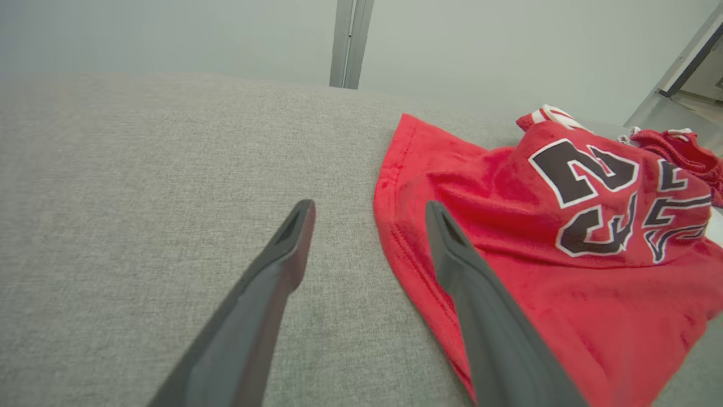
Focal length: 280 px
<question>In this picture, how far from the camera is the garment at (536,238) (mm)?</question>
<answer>~189 millimetres</answer>
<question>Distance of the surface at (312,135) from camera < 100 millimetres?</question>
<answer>No</answer>
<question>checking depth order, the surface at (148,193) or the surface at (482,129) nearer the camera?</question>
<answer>The surface at (148,193)</answer>
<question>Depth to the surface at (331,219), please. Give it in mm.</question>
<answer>~190 millimetres</answer>
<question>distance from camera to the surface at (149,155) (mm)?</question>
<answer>~205 millimetres</answer>
